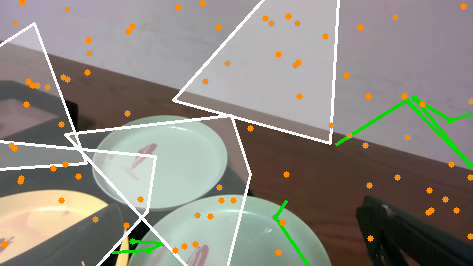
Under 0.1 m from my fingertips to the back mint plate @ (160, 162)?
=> no
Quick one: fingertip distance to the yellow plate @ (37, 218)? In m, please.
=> The yellow plate @ (37, 218) lies roughly 0.269 m from the fingertips.
